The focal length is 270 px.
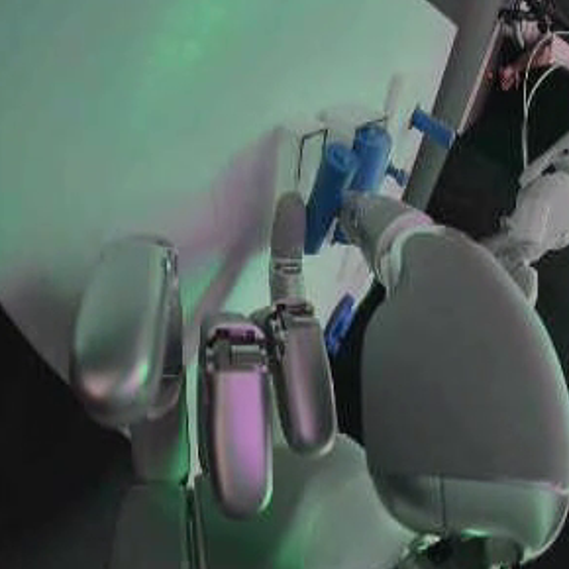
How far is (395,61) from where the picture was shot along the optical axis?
149 millimetres

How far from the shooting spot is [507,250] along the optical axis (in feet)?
1.069

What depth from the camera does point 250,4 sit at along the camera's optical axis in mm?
69

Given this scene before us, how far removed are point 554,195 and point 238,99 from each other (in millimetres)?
435

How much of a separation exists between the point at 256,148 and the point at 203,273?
50mm

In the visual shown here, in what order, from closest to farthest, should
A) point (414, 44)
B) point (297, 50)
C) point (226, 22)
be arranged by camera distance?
point (226, 22) → point (297, 50) → point (414, 44)

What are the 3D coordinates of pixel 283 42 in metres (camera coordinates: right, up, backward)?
(-0.003, 0.075, -0.087)

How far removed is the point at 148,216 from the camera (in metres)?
0.083

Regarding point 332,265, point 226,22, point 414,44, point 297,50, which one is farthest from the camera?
point 332,265

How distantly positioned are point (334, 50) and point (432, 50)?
0.530 feet

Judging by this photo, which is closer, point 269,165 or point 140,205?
point 140,205

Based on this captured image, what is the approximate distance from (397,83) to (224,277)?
0.551ft

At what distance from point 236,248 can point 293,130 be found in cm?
5.2

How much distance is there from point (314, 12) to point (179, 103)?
65 mm

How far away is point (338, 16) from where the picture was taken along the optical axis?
0.317 feet

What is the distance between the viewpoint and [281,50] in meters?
0.088

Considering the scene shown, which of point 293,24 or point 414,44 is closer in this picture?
point 293,24

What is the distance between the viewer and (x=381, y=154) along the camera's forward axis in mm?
130

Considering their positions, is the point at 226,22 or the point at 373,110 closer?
the point at 226,22

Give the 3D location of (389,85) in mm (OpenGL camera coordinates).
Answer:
(72, 116, -159)

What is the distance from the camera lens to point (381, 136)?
0.129 m

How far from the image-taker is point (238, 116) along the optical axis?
0.301 ft

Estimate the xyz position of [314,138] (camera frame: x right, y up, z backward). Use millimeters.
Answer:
(13, 53, -112)
